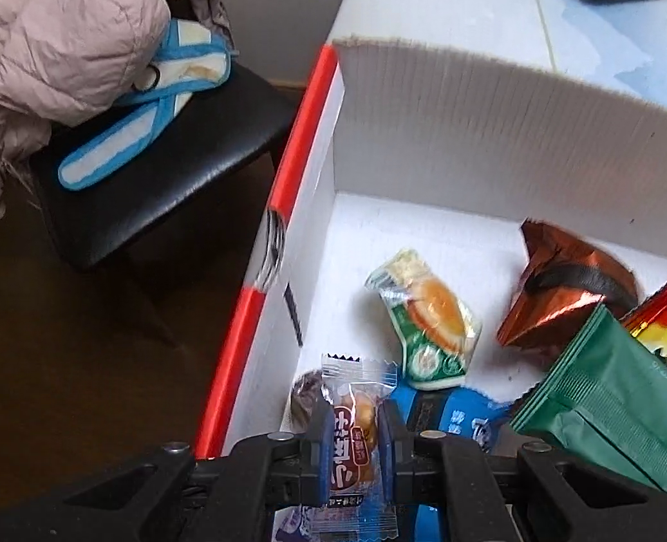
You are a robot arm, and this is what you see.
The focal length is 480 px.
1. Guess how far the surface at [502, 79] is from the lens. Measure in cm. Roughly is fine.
20 cm
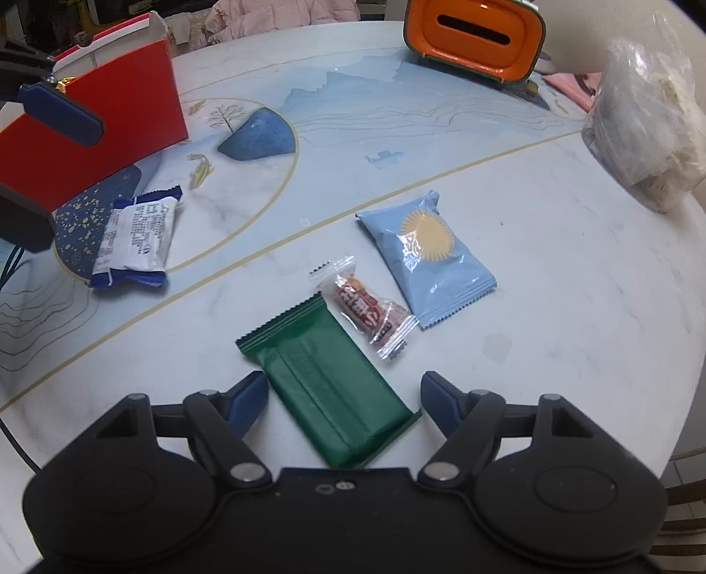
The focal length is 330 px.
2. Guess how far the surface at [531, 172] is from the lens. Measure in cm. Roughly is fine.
27 cm
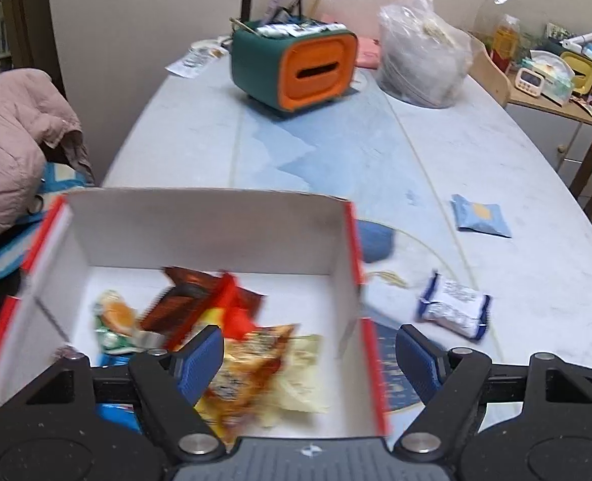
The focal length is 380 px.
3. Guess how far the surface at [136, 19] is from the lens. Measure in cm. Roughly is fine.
90 cm
